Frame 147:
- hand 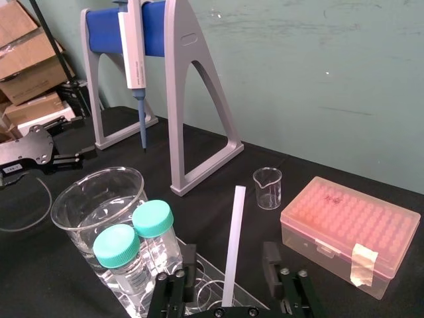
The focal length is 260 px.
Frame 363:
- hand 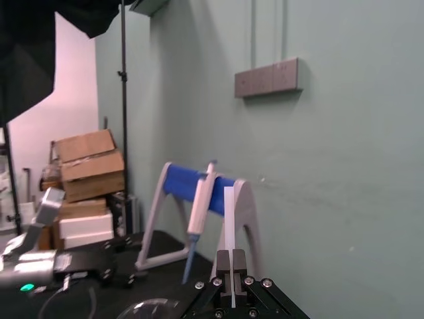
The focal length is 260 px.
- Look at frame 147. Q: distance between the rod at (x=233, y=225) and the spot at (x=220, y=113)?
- I'd say 30.4 centimeters.
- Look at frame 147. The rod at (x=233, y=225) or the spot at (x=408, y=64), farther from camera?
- Looks like the spot at (x=408, y=64).
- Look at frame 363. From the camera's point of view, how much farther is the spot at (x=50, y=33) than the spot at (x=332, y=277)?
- That's about 43.2 centimeters.
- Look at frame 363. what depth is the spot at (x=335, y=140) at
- That's 69.8 centimeters.
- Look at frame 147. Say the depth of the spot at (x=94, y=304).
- Roughly 29.5 centimeters from the viewpoint.
